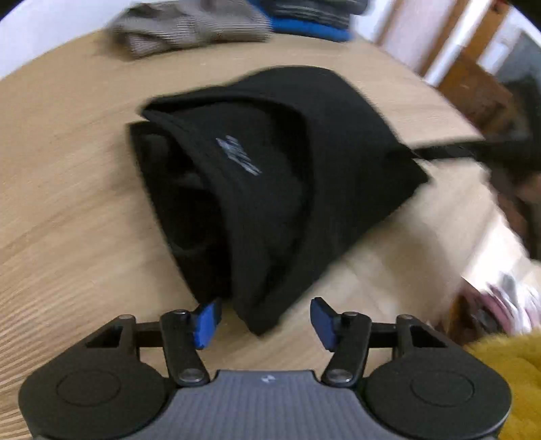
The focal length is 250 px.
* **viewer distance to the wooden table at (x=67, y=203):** 16.8 centimeters.
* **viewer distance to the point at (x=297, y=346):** 17.0 centimeters.
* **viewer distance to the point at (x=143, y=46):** 27.5 centimeters.
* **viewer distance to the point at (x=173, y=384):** 5.4 centimeters.
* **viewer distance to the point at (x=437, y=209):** 26.0 centimeters.
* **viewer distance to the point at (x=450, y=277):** 22.0 centimeters.
